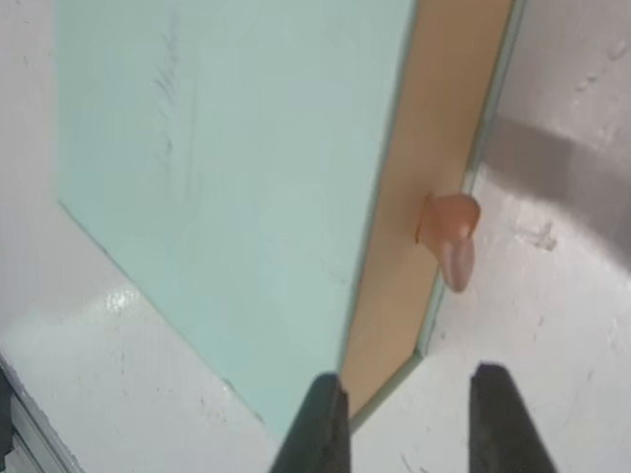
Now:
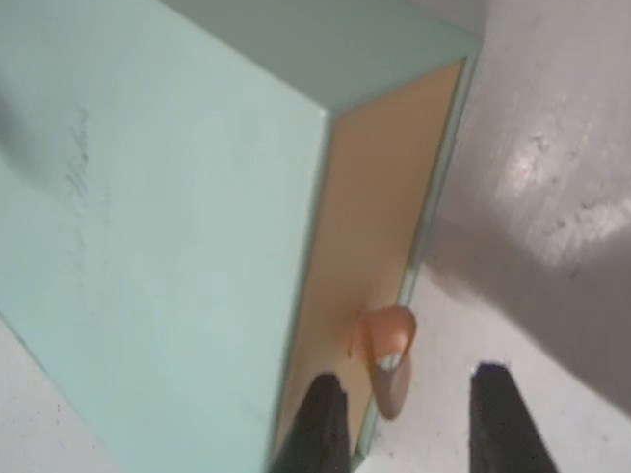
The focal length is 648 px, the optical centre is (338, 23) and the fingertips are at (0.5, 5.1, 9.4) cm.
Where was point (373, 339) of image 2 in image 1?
[440, 222]
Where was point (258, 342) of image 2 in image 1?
[346, 204]
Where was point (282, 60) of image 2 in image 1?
out of view
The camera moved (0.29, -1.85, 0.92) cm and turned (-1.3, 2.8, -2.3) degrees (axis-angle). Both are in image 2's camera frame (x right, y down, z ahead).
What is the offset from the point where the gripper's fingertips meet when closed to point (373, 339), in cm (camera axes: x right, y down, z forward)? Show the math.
Same point in image 1: (440, 222)
Lens distortion: small
Without the rotation = (440, 222) rotated by (1.3, -2.8, 2.3) degrees = (400, 208)
Parallax in y = 208 - 339 = -131 px
Pixels from centre = 208 - 23 = 185 px
Depth = (focal length · move down - pixels from centre · move ahead) / parallax = (648 · (-1.85) - 185 · 0.92) / (-131) = (-1198.8 - 170.2) / (-131) = -1369 / (-131) = 10.5 cm
Right of the camera ≈ 0.6 cm
Down from the camera ≈ 4.8 cm
Offset = (right, down, depth) - fingertips = (0.6, 4.8, 10.5) - (0.5, 5.1, 9.4) = (0.1, -0.3, 1.1) cm
Between the fingers? maybe
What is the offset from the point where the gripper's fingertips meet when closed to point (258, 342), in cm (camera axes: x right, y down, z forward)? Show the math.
Same point in image 1: (346, 204)
Lens distortion: small
Without the rotation = (346, 204) rotated by (1.3, -2.8, 2.3) degrees = (307, 188)
Parallax in y = 188 - 342 = -154 px
Pixels from centre = 188 - 23 = 165 px
Depth = (focal length · move down - pixels from centre · move ahead) / parallax = (648 · (-1.85) - 165 · 0.92) / (-154) = (-1198.8 - 151.8) / (-154) = -1350.6 / (-154) = 8.8 cm
Right of the camera ≈ -1.1 cm
Down from the camera ≈ 4.0 cm
Offset = (right, down, depth) - fingertips = (-1.1, 4.0, 8.8) - (0.5, 5.1, 9.4) = (-1.6, -1.1, -0.6) cm
Between the fingers? maybe
